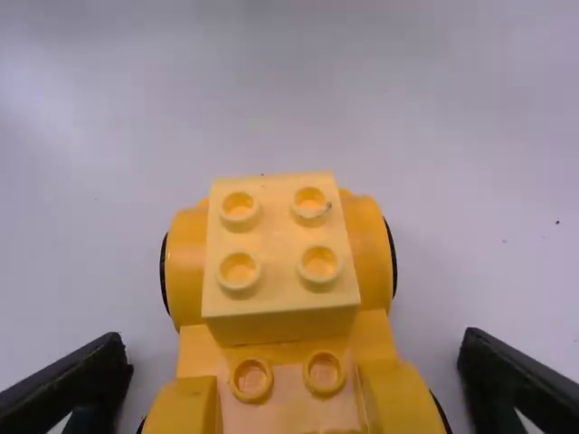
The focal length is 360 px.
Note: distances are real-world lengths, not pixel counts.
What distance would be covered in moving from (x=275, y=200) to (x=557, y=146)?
0.138 m

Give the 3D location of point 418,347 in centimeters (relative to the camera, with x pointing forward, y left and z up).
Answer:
(10.3, -3.7, -3.7)

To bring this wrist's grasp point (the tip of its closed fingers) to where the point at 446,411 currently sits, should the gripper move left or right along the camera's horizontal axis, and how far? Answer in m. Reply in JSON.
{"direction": "right", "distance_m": 0.040}

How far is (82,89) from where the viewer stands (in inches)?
7.29

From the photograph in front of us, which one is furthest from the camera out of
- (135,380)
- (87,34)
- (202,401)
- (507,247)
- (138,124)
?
(87,34)

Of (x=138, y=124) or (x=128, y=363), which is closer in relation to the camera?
(x=128, y=363)

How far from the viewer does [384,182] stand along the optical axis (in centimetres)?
14.1

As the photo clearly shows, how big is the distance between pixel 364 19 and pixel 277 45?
0.062 meters

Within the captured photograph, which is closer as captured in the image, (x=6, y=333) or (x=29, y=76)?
(x=6, y=333)

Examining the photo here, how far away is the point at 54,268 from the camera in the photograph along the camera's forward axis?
122 millimetres

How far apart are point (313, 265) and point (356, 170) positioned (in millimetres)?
79

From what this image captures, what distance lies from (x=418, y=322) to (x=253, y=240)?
6.1 centimetres

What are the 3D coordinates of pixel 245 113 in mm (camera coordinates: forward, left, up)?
(169, 22, 52)

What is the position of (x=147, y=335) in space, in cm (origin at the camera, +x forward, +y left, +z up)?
(10.7, 4.3, -3.5)

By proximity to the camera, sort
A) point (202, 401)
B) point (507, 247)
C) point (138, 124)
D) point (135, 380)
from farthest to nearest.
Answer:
point (138, 124), point (507, 247), point (135, 380), point (202, 401)

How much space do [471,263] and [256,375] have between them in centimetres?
8.2

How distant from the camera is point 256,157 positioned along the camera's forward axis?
0.496ft

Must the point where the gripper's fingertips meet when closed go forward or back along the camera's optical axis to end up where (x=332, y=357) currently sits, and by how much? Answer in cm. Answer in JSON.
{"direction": "back", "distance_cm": 1.7}

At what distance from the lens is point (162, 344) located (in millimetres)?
105

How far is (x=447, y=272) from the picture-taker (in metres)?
0.117

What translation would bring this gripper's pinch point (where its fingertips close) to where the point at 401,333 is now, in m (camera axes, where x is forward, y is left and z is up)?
(0.010, -0.032, 0.001)

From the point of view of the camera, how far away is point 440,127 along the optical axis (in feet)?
0.523

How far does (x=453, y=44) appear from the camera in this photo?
7.96 inches

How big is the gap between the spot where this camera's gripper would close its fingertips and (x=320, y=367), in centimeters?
1.8

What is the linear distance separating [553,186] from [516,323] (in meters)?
0.064

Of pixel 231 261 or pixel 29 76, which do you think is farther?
pixel 29 76

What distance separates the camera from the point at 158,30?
22.1 cm
